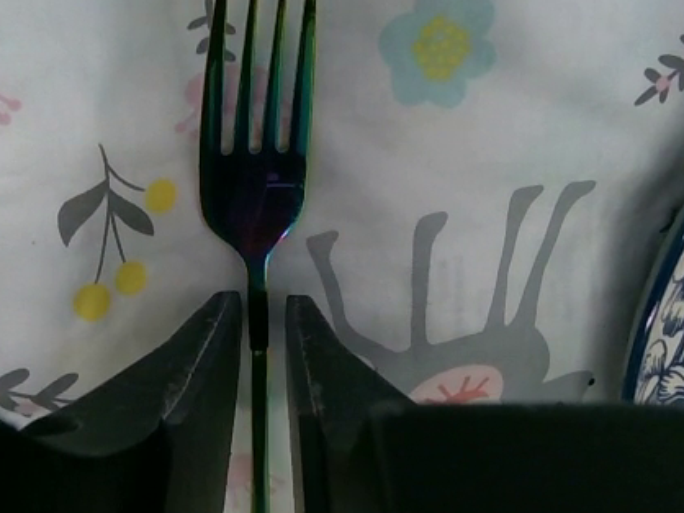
farther from viewpoint the fork at (257, 174) vs the spot at (238, 464):
The spot at (238, 464)
lens-to-spot at (526, 30) distance:
14.0cm
the spot at (218, 338) camera range:
11.2cm
the spot at (529, 169) to the spot at (233, 9) depth separation:
3.4cm
